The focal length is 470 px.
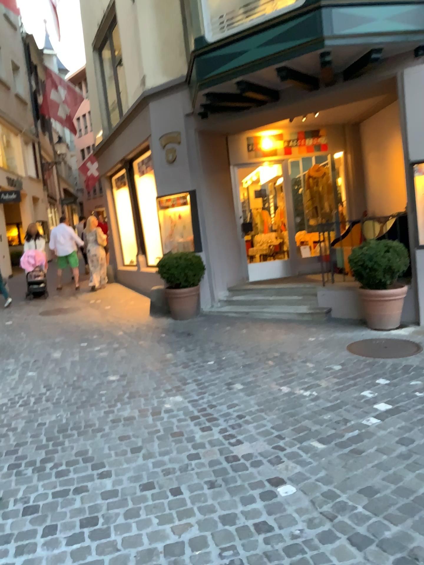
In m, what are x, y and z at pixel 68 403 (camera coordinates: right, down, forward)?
(-1.20, 1.07, 3.96)

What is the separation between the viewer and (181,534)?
216 cm

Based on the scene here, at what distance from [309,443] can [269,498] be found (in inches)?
24.4

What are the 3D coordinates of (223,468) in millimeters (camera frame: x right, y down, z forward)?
(69, 1105, 2713)

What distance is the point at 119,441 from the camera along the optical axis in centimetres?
315

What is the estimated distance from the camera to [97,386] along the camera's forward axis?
4387 millimetres

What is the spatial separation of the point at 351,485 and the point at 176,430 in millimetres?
1278

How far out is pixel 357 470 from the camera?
101 inches

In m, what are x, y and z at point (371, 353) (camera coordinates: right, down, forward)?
(1.60, 0.77, 4.71)

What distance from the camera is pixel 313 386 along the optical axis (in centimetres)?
391

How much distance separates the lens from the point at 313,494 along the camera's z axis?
7.80 ft

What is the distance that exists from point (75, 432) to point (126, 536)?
4.32ft

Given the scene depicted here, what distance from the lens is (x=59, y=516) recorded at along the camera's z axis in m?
2.35

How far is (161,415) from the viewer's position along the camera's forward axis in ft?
11.7

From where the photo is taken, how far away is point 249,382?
13.6ft
